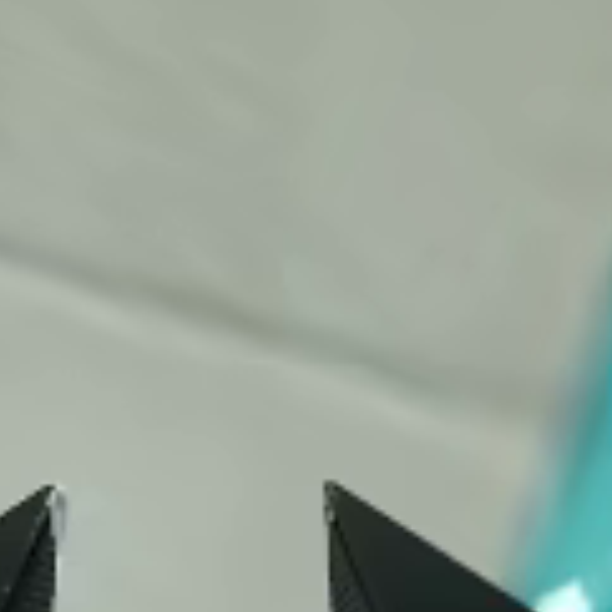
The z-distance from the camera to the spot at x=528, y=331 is 12.0 inches.
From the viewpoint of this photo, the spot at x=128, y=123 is 12.7 inches away.
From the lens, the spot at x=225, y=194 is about 12.6 inches away.
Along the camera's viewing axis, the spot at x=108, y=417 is 13.6 inches out.
